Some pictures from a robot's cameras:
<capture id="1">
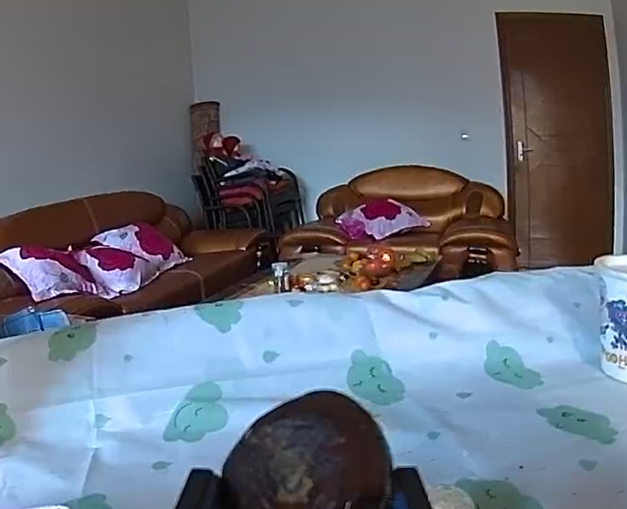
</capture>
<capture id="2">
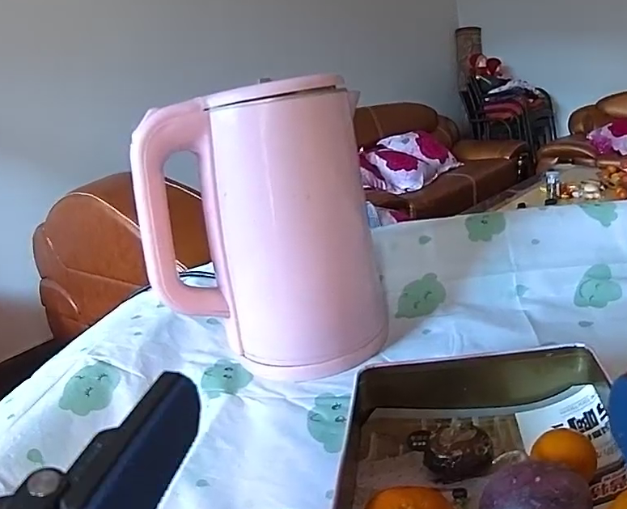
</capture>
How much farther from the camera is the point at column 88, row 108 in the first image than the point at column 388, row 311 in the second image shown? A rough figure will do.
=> 10 feet.
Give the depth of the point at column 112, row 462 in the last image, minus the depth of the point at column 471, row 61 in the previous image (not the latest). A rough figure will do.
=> -13 feet.
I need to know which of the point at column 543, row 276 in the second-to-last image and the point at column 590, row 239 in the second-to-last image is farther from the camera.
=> The point at column 590, row 239 in the second-to-last image.
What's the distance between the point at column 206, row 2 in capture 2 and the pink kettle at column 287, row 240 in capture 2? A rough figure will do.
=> 9 feet.
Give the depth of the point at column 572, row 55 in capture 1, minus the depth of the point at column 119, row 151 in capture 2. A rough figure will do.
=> 5 feet.
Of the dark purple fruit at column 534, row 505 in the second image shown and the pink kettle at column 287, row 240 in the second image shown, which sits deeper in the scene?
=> The pink kettle.
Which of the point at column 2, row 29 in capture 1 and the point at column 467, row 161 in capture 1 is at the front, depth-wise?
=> The point at column 2, row 29 in capture 1.
